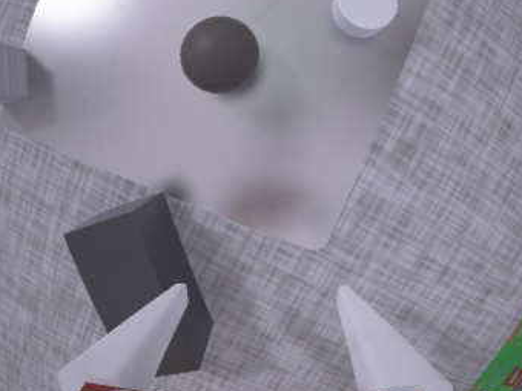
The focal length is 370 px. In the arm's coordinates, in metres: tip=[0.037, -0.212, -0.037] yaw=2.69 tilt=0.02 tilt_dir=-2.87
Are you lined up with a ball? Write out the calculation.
Ball: at (220, 54)
Where the gripper would land: (265, 253)
Error right in the image: about -0.018 m
Error up in the image: about 0.107 m
Image right, in the arm's axes = (cos(yaw), sin(yaw)) = (cos(2.69), sin(2.69)) = (-0.900, 0.436)
Image up, in the arm's axes = (-sin(yaw), cos(yaw)) = (-0.436, -0.900)
Move = error right * image right + error up * image up = -0.018 * (-0.900, 0.436) + 0.107 * (-0.436, -0.900) = (-0.030, -0.104) m
New position = tip + move = (0.037, -0.212) + (-0.030, -0.104) = (0.007, -0.316) m
Distance to move = sqrt((-0.030)^2 + (-0.104)^2) = 0.108 m
Lined up (within 0.02 m)? 0.108 >= 0.02, so no
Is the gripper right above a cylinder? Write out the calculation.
Cylinder: at (364, 5)
Where the gripper would land: (265, 253)
Error right in the image: about 0.051 m
Error up in the image: about 0.139 m
Image right, in the arm's axes = (cos(yaw), sin(yaw)) = (cos(2.69), sin(2.69)) = (-0.900, 0.436)
Image up, in the arm's axes = (-sin(yaw), cos(yaw)) = (-0.436, -0.900)
Move = error right * image right + error up * image up = 0.051 * (-0.900, 0.436) + 0.139 * (-0.436, -0.900) = (-0.107, -0.103) m
New position = tip + move = (0.037, -0.212) + (-0.107, -0.103) = (-0.070, -0.315) m
Distance to move = sqrt((-0.107)^2 + (-0.103)^2) = 0.149 m
Lined up (within 0.02 m)? 0.149 >= 0.02, so no
